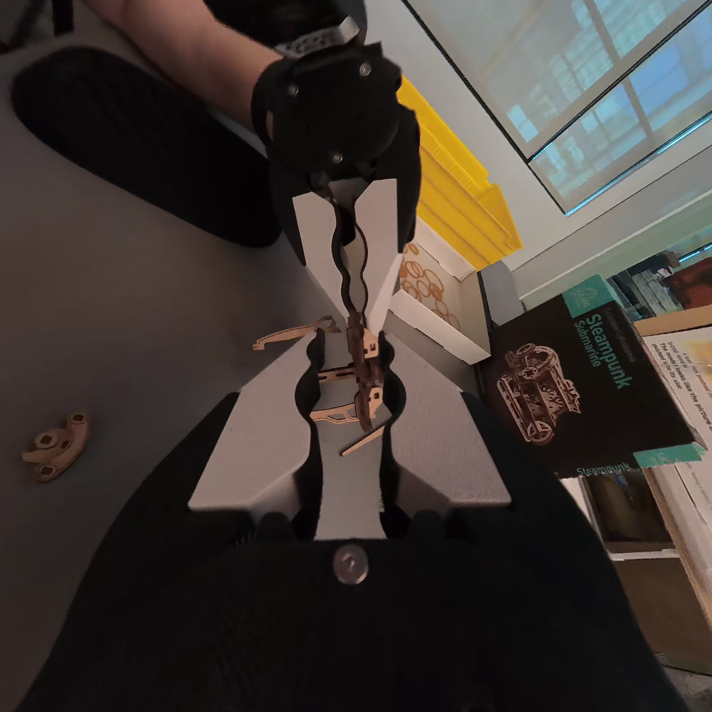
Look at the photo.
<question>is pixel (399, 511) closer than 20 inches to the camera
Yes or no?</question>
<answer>Yes</answer>
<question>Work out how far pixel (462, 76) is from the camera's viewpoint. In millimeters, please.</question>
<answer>2142 millimeters</answer>
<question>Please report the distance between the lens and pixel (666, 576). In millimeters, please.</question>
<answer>1777 millimeters</answer>
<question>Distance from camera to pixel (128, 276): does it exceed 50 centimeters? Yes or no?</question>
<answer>No</answer>
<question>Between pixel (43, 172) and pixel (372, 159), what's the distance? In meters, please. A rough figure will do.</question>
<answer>0.21 meters</answer>
